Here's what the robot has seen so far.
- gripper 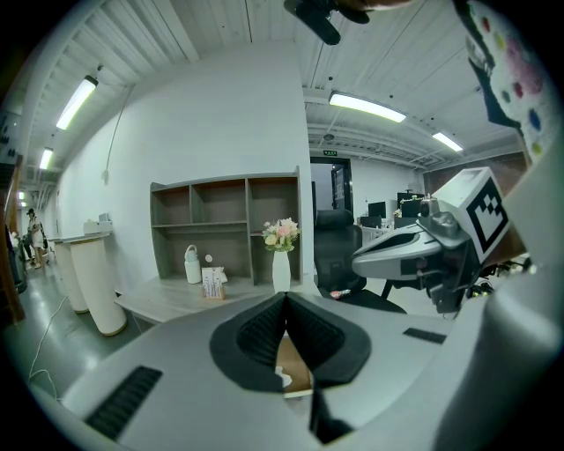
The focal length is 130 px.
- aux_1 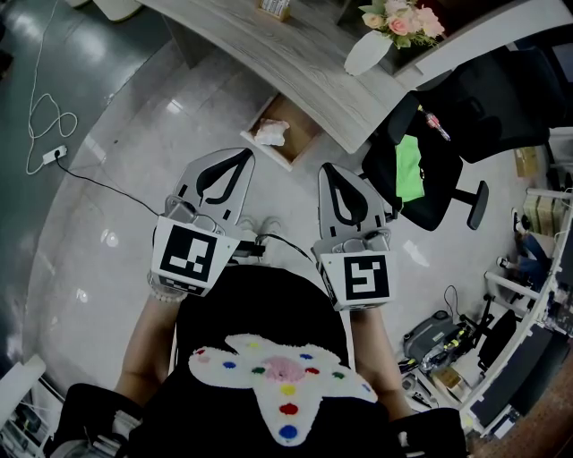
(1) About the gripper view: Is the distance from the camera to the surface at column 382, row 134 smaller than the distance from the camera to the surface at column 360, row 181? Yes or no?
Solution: yes
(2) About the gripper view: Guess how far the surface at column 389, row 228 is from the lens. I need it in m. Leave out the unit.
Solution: 2.14
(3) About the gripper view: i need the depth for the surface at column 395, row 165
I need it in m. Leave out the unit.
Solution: 3.29
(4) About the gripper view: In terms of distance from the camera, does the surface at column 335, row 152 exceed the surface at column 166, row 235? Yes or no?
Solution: yes
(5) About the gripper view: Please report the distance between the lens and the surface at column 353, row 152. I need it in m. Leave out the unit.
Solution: 3.02
